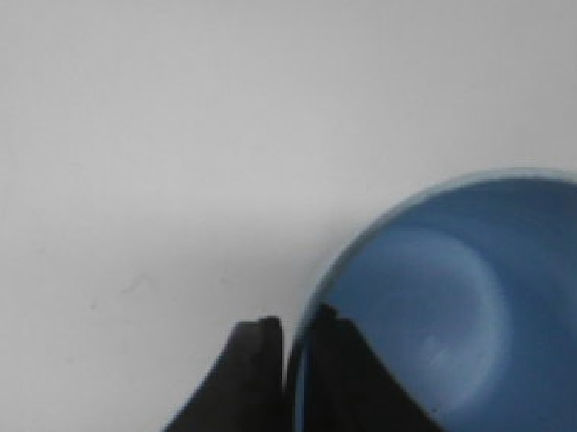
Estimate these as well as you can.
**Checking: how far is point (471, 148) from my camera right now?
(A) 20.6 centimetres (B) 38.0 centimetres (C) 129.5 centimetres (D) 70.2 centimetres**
(A)

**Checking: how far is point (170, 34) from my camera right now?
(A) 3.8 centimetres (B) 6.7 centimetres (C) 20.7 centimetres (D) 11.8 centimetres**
(C)

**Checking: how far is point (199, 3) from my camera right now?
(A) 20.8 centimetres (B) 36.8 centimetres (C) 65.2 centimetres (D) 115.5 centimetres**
(A)

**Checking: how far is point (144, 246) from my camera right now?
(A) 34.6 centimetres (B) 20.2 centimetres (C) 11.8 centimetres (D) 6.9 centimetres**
(B)

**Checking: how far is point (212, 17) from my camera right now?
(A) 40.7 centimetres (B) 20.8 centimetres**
(B)

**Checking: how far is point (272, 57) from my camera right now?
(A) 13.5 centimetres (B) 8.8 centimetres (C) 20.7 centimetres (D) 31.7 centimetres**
(C)

